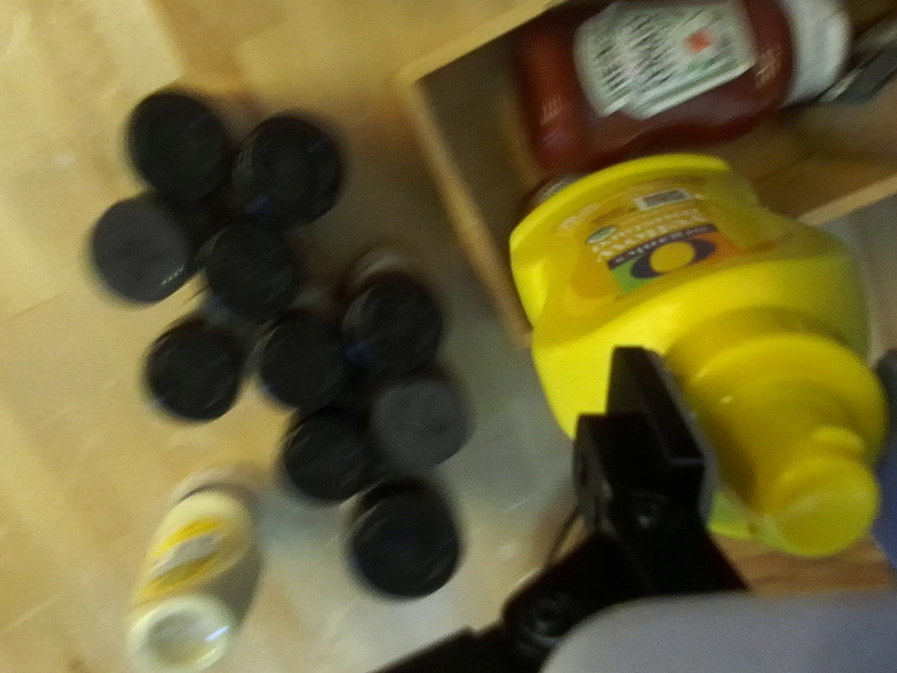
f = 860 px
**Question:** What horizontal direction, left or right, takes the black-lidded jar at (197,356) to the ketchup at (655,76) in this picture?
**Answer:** Right.

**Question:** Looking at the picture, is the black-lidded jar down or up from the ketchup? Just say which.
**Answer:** Down.

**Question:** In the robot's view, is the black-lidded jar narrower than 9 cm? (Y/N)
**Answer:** Y.

